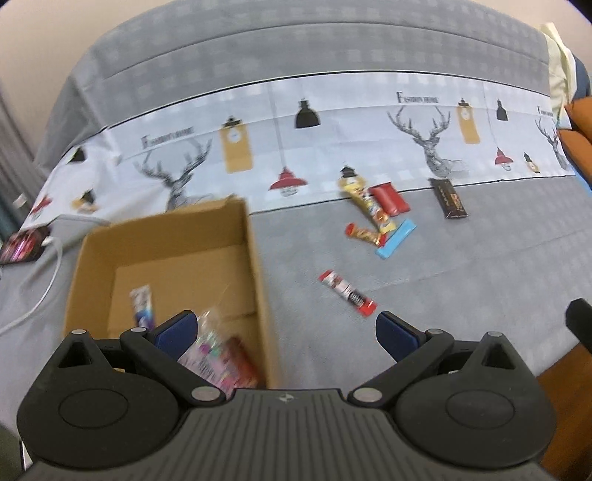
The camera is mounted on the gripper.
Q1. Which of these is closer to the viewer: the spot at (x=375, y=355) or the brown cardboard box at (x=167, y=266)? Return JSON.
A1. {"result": "spot at (x=375, y=355)"}

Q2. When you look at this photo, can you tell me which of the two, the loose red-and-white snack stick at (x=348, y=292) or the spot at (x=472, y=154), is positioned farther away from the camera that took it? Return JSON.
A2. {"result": "spot at (x=472, y=154)"}

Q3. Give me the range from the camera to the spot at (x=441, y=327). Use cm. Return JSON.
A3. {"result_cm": 36.1}

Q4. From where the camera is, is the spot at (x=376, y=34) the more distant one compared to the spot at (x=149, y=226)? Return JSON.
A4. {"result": true}

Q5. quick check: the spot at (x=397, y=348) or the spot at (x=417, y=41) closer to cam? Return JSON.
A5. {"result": "spot at (x=397, y=348)"}

